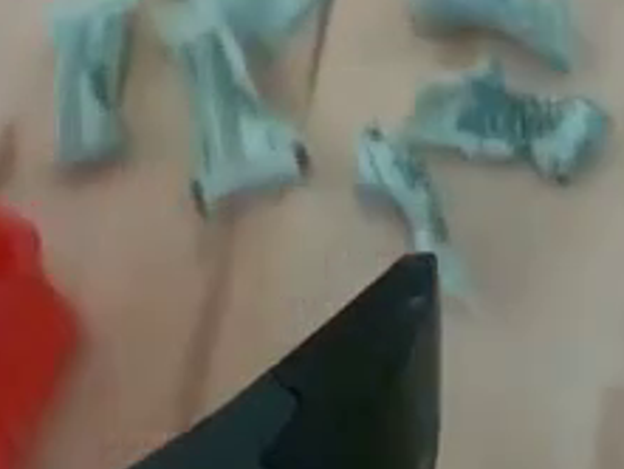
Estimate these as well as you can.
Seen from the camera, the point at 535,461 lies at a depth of 22.0 centimetres.
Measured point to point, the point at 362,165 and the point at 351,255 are 2.4 centimetres apart.
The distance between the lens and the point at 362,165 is 24.6 centimetres.
